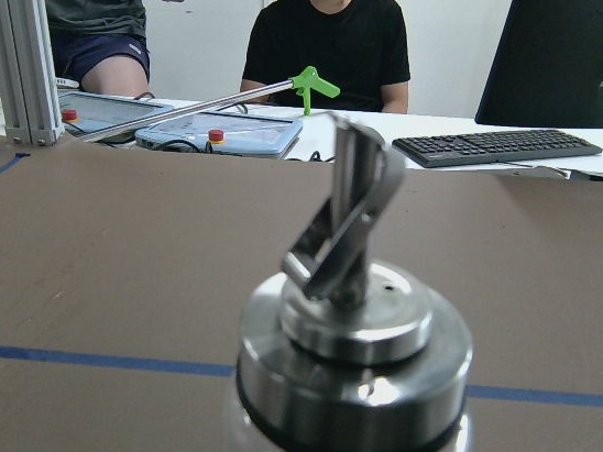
Is the surface at 471,429 farther from the camera than the surface at 113,141, or is it the other way around? Answer in a sentence. When the surface at 471,429 and the surface at 113,141 are compared by camera distance, the farther is the surface at 113,141.
Quick one: the surface at 195,295 nearer the lens than the surface at 294,108? True or false? true
What's the extra depth of the surface at 122,381 beyond the surface at 417,434? Report lengths in cm. No need to be exact. Answer in a sentence. Along the optical axis, the surface at 122,381 is offset behind the surface at 417,434 by 22 centimetres.
